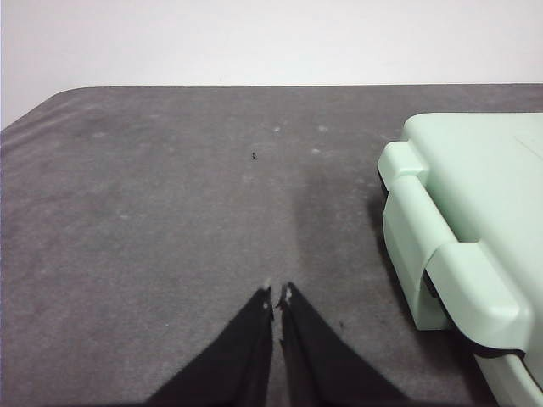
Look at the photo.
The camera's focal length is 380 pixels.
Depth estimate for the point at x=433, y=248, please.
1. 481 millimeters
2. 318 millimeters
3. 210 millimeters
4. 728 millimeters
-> 3
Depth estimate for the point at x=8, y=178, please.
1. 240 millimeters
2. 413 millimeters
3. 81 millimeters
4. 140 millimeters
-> 2
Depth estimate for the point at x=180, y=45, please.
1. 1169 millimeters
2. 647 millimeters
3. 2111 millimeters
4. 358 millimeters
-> 2
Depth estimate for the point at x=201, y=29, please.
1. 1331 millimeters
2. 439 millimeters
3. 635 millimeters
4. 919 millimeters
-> 3
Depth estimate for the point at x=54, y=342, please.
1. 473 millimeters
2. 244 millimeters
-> 2
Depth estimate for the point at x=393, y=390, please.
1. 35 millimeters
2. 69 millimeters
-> 2
